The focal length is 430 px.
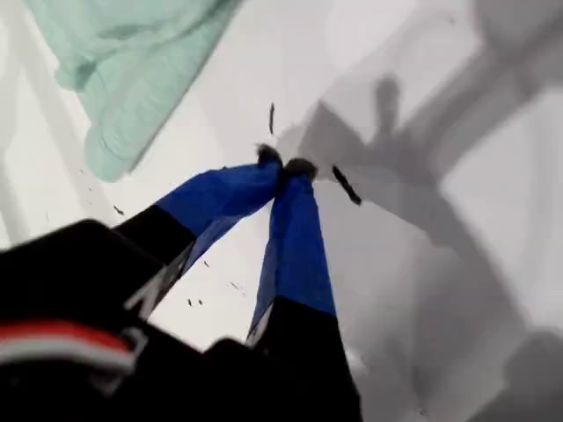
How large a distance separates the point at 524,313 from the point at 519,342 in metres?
0.01

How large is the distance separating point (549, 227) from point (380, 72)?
0.06 meters

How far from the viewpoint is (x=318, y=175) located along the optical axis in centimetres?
15.7

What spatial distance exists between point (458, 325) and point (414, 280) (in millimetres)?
19

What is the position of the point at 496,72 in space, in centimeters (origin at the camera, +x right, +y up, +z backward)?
(5.6, 3.6, -11.2)

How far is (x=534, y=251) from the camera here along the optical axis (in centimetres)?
12.1

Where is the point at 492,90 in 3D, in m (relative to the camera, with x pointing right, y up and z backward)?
(0.056, 0.032, -0.114)

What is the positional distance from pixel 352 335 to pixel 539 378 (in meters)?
0.06

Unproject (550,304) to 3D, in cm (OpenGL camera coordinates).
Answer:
(7.7, -2.6, -12.3)

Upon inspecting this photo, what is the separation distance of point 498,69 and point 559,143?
24 millimetres

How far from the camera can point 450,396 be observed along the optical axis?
5.98 inches

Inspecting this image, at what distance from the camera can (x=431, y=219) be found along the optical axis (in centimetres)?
13.6

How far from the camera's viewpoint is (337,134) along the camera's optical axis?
0.15m

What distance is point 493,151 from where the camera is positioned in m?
0.12

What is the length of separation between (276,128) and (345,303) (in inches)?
2.86

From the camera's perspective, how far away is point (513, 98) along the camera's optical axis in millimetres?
111

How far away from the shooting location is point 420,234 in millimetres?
140

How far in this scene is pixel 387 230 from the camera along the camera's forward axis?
147 mm
